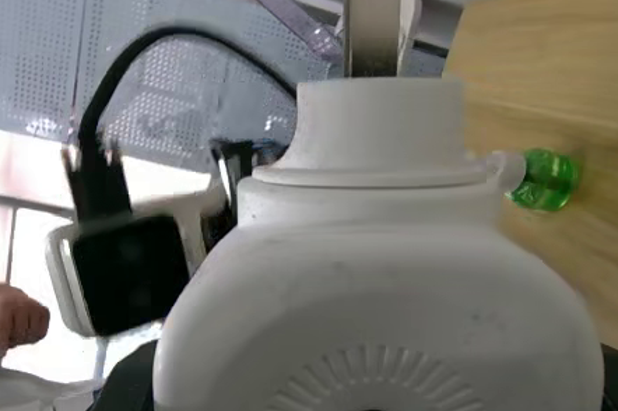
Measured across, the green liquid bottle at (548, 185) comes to 4cm.
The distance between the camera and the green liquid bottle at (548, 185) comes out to 41cm.
